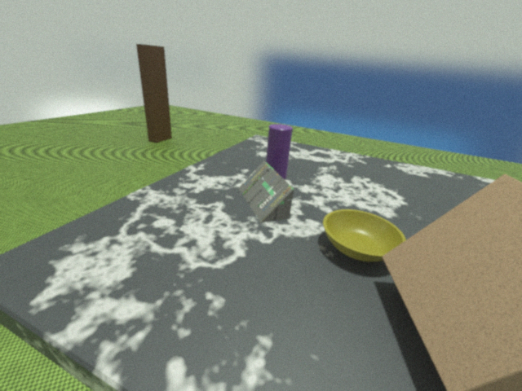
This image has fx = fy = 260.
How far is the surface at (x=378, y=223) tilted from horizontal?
about 61 degrees
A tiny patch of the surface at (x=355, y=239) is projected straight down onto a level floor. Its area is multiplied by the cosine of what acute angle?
about 0 degrees
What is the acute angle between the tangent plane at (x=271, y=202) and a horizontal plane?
about 47 degrees
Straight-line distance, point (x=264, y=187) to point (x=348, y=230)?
about 0.11 metres
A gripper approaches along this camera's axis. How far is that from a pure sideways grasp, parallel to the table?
about 27 degrees
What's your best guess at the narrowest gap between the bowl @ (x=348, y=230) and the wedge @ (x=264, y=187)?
about 0.04 metres
